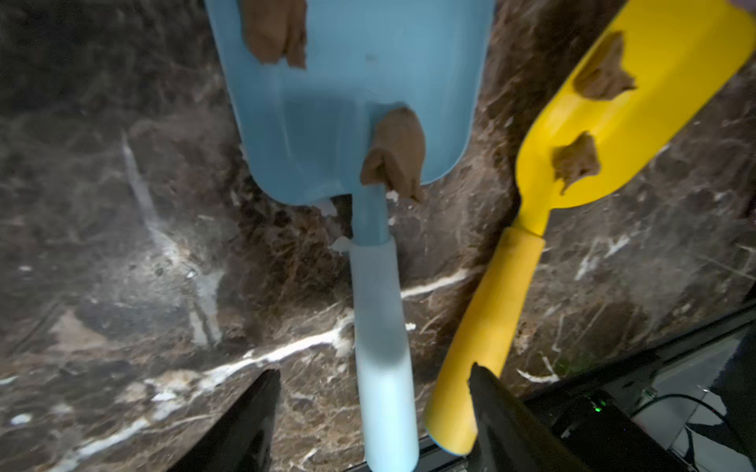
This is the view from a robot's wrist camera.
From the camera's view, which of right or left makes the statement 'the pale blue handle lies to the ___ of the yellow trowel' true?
left
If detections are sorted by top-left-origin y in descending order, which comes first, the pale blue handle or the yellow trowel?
the pale blue handle
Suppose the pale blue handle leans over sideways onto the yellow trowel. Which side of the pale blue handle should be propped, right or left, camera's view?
right
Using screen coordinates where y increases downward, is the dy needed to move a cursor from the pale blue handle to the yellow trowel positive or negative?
negative
